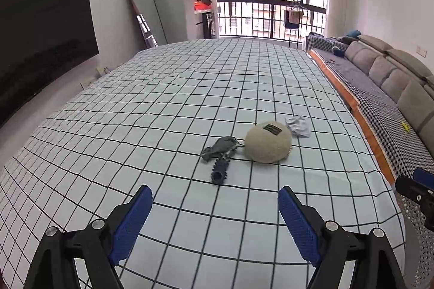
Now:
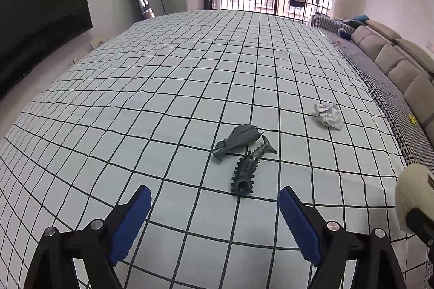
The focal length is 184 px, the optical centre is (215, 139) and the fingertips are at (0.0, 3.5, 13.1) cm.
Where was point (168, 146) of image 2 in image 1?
[169, 152]
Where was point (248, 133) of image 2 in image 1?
[228, 142]
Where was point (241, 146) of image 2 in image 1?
[223, 152]
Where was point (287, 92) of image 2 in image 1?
[264, 111]
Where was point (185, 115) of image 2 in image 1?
[182, 131]
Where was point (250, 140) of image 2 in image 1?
[228, 146]
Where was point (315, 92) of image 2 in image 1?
[290, 108]
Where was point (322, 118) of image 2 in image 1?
[291, 128]
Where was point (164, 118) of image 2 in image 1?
[166, 133]
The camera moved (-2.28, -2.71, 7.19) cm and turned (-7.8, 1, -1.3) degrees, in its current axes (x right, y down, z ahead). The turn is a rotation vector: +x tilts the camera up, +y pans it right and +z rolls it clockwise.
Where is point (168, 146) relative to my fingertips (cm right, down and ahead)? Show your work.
In image 1: (169, 152)
Lens distortion: small
With the camera's turn undone = (169, 152) rotated by (7.8, -1, 1.3) degrees = (166, 126)
Shift in y = 126 - 146 = -20 px
Pixels from centre = 126 - 139 = -13 px
Depth = (focal length * move down - pixels from centre * move ahead) / shift = (184 * (-2.71) - (-13) * 7.19) / (-20) = (-498.64 - (-93.47)) / (-20) = -405.17 / (-20) = 20.3 cm
Right of the camera ~ -5.4 cm
Down from the camera ~ 0.8 cm
Offset = (right, down, depth) - fingertips = (-5.4, 0.8, 20.3) - (0.0, 3.5, 13.1) = (-5.4, -2.7, 7.2) cm
Is that point where the fingertips would close? no
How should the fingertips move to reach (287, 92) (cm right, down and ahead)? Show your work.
In image 1: (264, 111)
Lens distortion: too large to triangulate
Depth ~ 28.3 cm
Right of the camera ~ 11.9 cm
Down from the camera ~ -7.7 cm
Offset = (right, down, depth) - fingertips = (11.9, -7.7, 28.3) - (0.0, 3.5, 13.1) = (11.9, -11.2, 15.2) cm
Is that point where the fingertips would close? no
